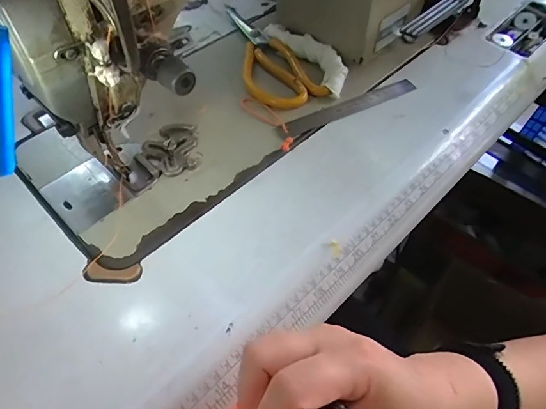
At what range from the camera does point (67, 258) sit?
0.316 m

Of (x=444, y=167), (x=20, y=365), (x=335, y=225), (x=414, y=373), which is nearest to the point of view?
(x=414, y=373)

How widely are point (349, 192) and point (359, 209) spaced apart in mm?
20

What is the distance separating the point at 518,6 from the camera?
0.546 metres

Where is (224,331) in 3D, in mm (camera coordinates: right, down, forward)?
(-34, 90, 290)

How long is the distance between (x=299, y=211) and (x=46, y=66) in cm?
21.0

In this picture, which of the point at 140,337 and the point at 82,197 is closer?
the point at 140,337

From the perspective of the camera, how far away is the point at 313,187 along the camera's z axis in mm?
364

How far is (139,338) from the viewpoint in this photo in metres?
0.283

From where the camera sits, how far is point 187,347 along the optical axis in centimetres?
28.2

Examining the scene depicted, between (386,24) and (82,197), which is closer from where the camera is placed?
(82,197)

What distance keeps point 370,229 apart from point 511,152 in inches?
45.68

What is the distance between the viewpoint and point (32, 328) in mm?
283

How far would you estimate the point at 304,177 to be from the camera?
0.367m

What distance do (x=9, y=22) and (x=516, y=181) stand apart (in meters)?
1.457

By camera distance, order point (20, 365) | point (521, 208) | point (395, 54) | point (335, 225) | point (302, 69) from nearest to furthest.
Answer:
point (20, 365) < point (335, 225) < point (302, 69) < point (395, 54) < point (521, 208)

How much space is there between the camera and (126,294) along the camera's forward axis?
0.301 m

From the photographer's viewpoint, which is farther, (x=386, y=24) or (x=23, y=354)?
(x=386, y=24)

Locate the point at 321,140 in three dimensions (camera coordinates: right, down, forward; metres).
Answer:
(0.048, -0.063, 0.400)

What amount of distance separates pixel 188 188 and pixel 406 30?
277mm

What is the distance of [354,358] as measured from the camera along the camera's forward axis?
0.634ft

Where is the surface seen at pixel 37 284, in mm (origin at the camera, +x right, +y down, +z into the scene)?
(-174, 59, 302)

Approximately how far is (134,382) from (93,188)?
0.173m
